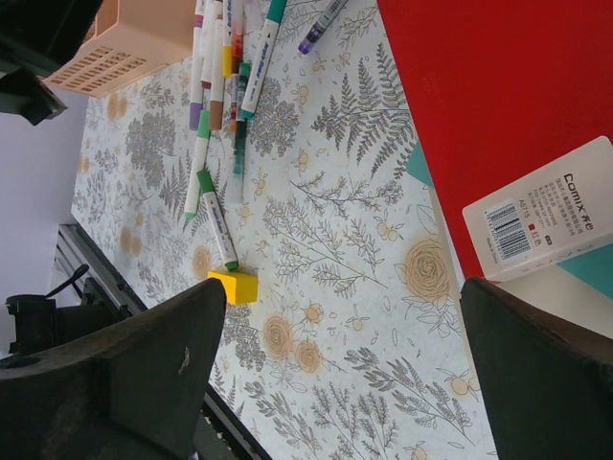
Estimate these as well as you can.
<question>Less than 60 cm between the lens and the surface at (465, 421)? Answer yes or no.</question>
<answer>Yes</answer>
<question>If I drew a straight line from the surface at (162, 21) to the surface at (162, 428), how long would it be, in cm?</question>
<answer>48.0</answer>
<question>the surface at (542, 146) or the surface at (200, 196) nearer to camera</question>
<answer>surface at (542, 146)</answer>
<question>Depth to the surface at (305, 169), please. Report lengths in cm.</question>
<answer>36.5</answer>
